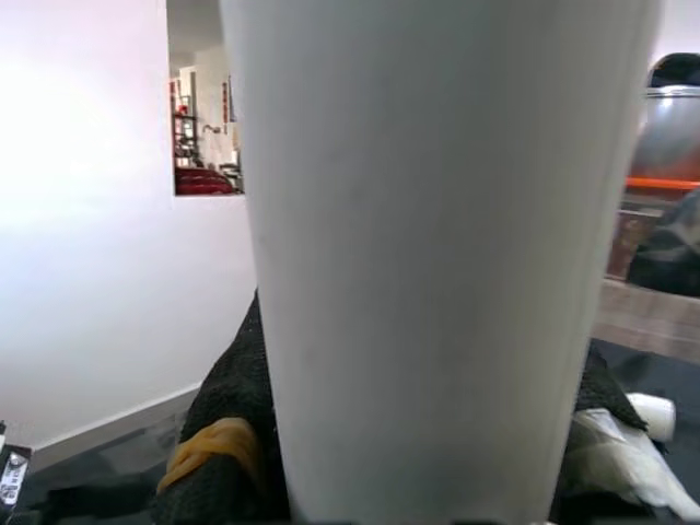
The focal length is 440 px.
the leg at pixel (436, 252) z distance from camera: 5.1 centimetres
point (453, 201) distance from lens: 4.9 centimetres
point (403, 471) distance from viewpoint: 6.1 centimetres
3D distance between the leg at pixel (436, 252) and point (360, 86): 2.0 centimetres
